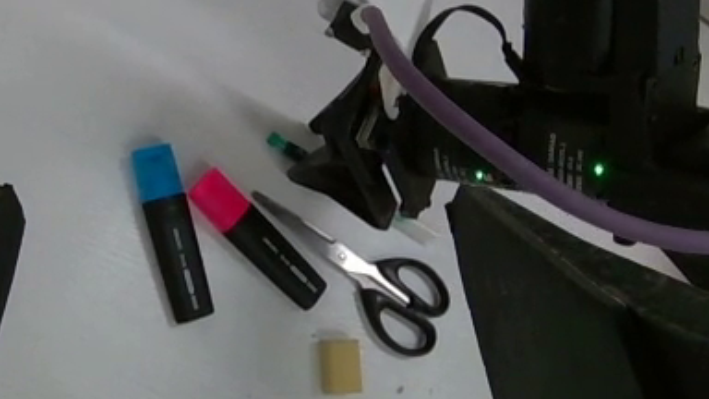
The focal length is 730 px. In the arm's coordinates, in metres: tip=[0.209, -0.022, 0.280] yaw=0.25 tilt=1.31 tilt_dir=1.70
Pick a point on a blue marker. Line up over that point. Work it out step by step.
Blue marker: pixel (157, 176)
Going straight down, the gripper lands at: (36, 333)
Offset right in the picture: about 0.057 m
Offset up in the picture: about 0.090 m
Picture right, in the arm's axes = (cos(yaw), sin(yaw)) = (cos(0.25), sin(0.25)) = (0.969, 0.247)
Picture up, in the arm's axes = (-sin(yaw), cos(yaw)) = (-0.247, 0.969)
Move = offset right * picture right + offset up * picture up = 0.057 * (0.969, 0.247) + 0.090 * (-0.247, 0.969) = (0.033, 0.101) m
New position = tip + move = (0.209, -0.022) + (0.033, 0.101) = (0.242, 0.079) m
Distance to move = sqrt(0.033^2 + 0.101^2) = 0.106 m
Lined up already (within 0.02 m)? 0.106 >= 0.02, so no
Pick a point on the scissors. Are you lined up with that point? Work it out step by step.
Scissors: pixel (379, 278)
Going straight down, the gripper lands at: (36, 333)
Offset right in the picture: about 0.216 m
Offset up in the picture: about 0.044 m
Picture right, in the arm's axes = (cos(yaw), sin(yaw)) = (cos(0.25), sin(0.25)) = (0.969, 0.247)
Picture up, in the arm's axes = (-sin(yaw), cos(yaw)) = (-0.247, 0.969)
Move = offset right * picture right + offset up * picture up = 0.216 * (0.969, 0.247) + 0.044 * (-0.247, 0.969) = (0.198, 0.096) m
New position = tip + move = (0.209, -0.022) + (0.198, 0.096) = (0.407, 0.074) m
Distance to move = sqrt(0.198^2 + 0.096^2) = 0.220 m
Lined up (within 0.02 m)? 0.220 >= 0.02, so no
